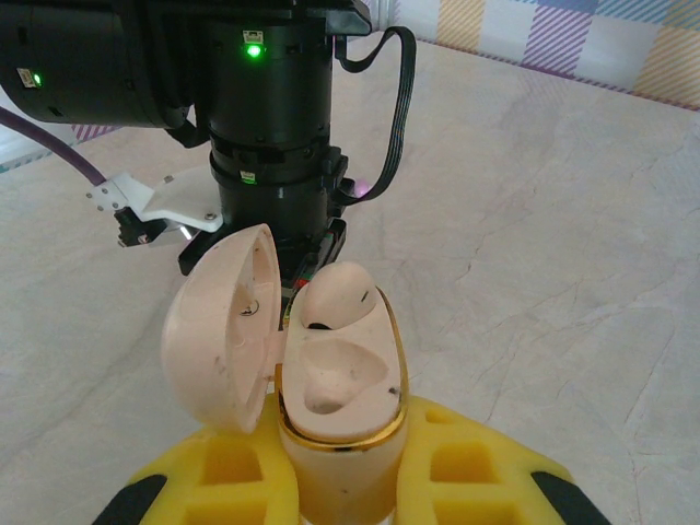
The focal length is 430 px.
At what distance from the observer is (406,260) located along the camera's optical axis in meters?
0.363

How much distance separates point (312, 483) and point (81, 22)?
174 mm

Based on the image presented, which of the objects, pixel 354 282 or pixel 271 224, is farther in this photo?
pixel 271 224

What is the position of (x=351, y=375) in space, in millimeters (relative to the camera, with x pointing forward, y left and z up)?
(78, -1, -20)

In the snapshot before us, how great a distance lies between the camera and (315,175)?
0.669 ft

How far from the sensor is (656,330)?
0.306 meters

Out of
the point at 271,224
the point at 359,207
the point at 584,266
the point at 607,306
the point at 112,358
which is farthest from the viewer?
the point at 359,207

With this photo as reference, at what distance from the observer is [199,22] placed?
15.7 cm

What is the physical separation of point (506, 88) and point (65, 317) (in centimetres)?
61.1

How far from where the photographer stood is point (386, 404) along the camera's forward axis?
0.225 feet

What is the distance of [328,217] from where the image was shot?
0.248 meters

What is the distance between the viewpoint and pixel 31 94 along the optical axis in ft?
0.539

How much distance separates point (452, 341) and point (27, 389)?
288 millimetres

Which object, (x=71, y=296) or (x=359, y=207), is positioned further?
(x=359, y=207)

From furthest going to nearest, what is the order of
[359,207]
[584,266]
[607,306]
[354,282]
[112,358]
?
[359,207], [584,266], [607,306], [112,358], [354,282]

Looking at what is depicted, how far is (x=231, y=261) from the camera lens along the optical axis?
3.13 inches

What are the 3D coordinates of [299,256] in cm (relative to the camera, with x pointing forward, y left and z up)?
(21.7, 2.2, 0.4)

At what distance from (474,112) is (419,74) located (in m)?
0.143

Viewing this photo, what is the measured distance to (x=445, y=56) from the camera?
2.347 ft

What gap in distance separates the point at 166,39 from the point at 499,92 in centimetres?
55.6

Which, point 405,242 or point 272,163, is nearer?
point 272,163

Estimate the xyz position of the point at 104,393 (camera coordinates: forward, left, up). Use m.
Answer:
(0.279, 0.157, -0.085)

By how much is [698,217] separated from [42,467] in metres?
0.552
